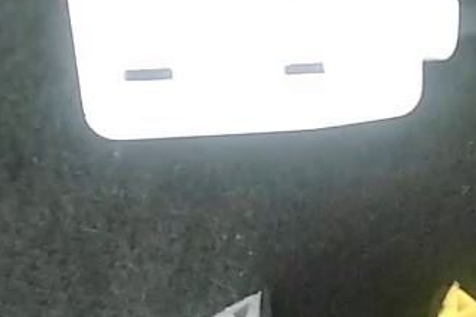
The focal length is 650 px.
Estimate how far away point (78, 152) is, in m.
0.111
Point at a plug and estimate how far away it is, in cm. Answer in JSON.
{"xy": [221, 19], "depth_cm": 8.8}
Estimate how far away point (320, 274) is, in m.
0.121
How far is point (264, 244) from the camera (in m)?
0.118
